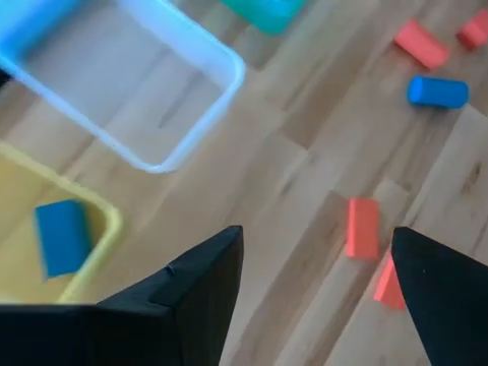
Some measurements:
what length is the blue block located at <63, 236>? 0.060 m
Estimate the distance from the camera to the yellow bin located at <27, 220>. 0.293 m
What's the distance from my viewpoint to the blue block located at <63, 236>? 0.271 m
